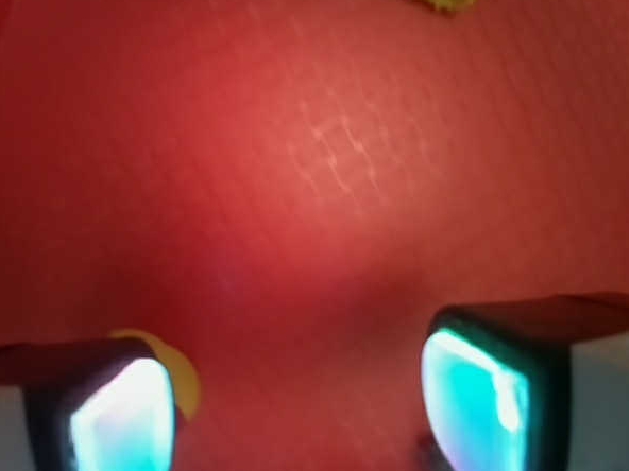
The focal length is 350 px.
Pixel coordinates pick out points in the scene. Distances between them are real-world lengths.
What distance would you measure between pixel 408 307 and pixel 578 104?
90mm

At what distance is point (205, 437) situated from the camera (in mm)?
113

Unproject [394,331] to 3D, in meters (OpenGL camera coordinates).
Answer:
(0.026, -0.032, -0.115)

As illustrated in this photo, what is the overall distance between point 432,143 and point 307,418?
0.324 feet

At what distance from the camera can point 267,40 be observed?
0.10 m

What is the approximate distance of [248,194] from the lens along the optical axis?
0.11m

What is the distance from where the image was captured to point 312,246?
0.360 feet

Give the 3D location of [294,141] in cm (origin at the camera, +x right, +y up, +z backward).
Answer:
(-0.6, 2.8, -10.6)

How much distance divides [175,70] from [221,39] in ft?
0.05

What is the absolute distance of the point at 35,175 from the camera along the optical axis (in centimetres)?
9.8

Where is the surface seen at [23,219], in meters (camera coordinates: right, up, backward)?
(-0.089, 0.005, -0.099)

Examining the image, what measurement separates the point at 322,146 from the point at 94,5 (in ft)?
0.26

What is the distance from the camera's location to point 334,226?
11.0 cm

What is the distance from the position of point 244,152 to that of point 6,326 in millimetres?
96

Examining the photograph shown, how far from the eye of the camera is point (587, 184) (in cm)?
11.7

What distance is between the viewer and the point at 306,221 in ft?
0.36

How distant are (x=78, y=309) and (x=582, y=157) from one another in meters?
0.17

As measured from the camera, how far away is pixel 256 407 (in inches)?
4.47
